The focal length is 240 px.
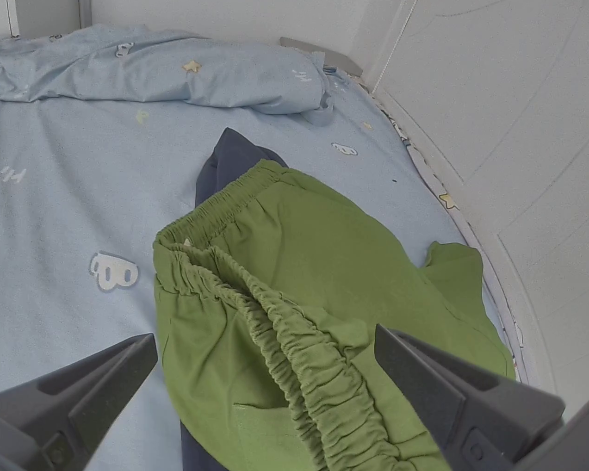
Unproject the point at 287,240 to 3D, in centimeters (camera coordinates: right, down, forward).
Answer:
(-0.6, 0.5, 21.2)

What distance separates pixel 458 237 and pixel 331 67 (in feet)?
2.285

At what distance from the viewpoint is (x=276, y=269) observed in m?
0.190

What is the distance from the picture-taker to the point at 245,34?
1.010m

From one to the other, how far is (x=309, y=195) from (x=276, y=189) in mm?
33

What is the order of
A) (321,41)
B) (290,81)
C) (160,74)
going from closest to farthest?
1. (160,74)
2. (290,81)
3. (321,41)

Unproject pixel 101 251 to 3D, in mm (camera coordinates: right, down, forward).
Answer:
(-181, 19, 183)

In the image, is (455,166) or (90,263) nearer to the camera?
(90,263)

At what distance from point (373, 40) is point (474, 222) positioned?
1.054 metres

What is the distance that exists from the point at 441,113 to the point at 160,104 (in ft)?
2.041

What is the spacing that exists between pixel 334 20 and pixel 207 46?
1042 mm

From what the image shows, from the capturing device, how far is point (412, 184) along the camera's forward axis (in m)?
0.442

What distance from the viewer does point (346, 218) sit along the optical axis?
0.793 ft

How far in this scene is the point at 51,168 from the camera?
203 millimetres

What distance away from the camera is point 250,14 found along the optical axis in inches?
36.55

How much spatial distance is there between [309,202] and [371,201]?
0.171 metres

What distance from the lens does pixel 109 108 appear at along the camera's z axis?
30.3 centimetres

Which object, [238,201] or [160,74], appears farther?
[160,74]

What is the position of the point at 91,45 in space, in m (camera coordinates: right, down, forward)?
(-0.443, -0.427, 0.318)

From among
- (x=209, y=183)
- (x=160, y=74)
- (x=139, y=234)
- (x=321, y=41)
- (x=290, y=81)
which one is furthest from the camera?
(x=321, y=41)

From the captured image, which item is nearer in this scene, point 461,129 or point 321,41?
point 461,129

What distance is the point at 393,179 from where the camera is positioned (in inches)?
16.93

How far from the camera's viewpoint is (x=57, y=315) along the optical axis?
0.451 ft
